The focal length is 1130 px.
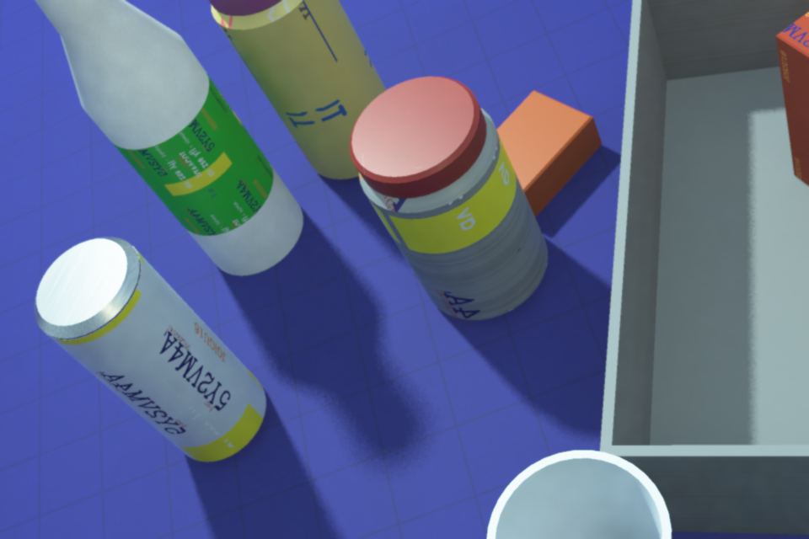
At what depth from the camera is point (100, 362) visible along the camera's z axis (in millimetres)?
496

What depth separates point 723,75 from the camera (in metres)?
0.601

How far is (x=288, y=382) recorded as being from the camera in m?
0.592

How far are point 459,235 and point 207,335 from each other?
0.431ft

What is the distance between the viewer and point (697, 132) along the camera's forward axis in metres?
0.586

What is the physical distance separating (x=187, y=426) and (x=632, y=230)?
23.1 centimetres

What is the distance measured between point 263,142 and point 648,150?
0.263 metres

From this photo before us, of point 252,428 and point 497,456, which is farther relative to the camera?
point 252,428

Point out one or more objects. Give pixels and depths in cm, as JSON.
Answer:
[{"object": "can", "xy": [150, 349], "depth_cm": 50.0}, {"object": "jar", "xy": [449, 197], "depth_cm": 49.1}]

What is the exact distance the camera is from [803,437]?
476mm

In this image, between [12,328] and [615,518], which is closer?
[615,518]

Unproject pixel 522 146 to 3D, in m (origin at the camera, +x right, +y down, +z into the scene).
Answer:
(0.062, -0.065, 0.595)

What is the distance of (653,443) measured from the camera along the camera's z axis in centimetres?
49.8

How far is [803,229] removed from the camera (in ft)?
1.744

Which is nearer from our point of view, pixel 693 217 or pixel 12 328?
pixel 693 217

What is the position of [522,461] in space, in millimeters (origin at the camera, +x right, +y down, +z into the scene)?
(55, 89, 518)

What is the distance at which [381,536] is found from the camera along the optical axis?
20.56 inches

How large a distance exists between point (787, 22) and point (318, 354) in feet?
0.964
